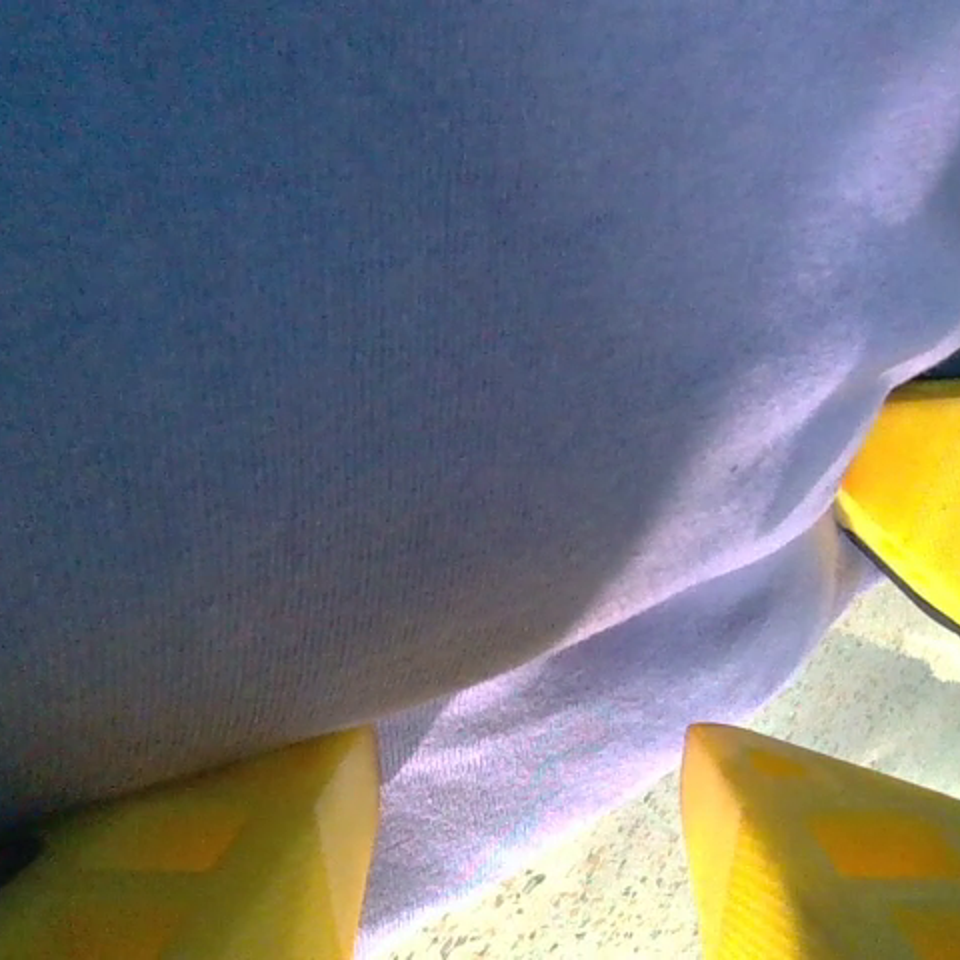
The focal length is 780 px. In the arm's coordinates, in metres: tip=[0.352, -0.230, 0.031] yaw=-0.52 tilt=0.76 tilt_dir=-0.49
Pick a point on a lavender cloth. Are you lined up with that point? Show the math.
Lavender cloth: at (351, 361)
Going straight down, the gripper lands at: (448, 703)
Offset right in the image ≈ -0.011 m
Offset up in the image ≈ 0.050 m
Image right, in the arm's axes = (cos(yaw), sin(yaw)) = (cos(-0.52), sin(-0.52)) = (0.868, -0.497)
Image up, in the arm's axes = (-sin(yaw), cos(yaw)) = (0.497, 0.868)
Move = offset right × image right + offset up × image up = -0.011 × (0.868, -0.497) + 0.050 × (0.497, 0.868) = (0.015, 0.049) m
Goal = tip + move = (0.352, -0.230) + (0.015, 0.049) = (0.367, -0.181) m
Length of the move = √(0.015² + 0.049²) = 0.051 m
Lined up (within 0.02 m)? 0.051 ≥ 0.02, so no
